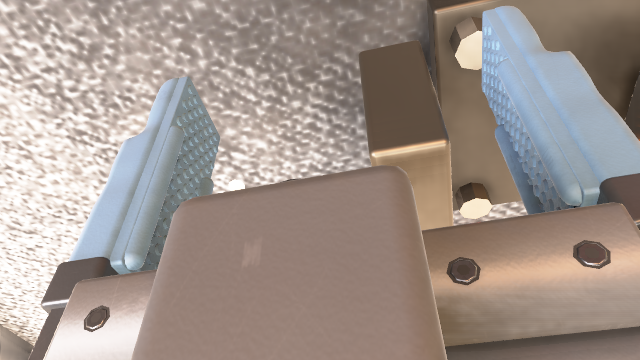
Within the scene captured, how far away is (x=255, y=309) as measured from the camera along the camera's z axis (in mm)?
46

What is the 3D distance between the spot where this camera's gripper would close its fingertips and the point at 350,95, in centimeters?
8.1

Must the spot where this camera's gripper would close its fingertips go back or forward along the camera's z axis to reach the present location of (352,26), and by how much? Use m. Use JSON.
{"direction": "forward", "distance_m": 0.053}

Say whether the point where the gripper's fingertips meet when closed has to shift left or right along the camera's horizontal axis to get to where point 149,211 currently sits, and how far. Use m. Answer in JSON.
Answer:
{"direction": "left", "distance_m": 0.047}

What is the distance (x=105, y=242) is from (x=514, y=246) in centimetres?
8.6

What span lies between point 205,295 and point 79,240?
7.4 cm

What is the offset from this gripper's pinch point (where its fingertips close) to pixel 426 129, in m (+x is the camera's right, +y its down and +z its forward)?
(0.026, 0.018, -0.017)

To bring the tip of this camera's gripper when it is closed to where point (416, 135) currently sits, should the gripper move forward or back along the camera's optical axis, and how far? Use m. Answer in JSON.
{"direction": "back", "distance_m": 0.018}

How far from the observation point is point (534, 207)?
112mm

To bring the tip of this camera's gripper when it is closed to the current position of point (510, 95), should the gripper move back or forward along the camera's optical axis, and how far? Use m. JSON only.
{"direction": "back", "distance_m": 0.043}

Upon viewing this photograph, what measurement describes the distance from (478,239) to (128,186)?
0.087 metres

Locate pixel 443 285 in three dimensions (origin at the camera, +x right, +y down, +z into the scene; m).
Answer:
(0.018, 0.015, 0.067)

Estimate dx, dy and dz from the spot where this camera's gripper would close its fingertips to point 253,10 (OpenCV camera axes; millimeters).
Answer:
(-35, -42, 48)

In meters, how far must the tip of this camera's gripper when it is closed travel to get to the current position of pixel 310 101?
0.084

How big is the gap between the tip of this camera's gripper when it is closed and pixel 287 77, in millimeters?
78

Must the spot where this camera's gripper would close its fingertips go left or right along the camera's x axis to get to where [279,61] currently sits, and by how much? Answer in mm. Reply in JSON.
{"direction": "left", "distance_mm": 25}

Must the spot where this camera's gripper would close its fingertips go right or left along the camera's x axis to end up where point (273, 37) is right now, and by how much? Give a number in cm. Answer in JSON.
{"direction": "left", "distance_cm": 2.7}

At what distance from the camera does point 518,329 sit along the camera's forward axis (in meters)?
0.060

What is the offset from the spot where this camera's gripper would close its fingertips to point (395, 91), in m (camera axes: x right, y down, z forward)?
(0.020, 0.004, -0.001)

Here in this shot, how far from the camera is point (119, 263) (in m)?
0.101
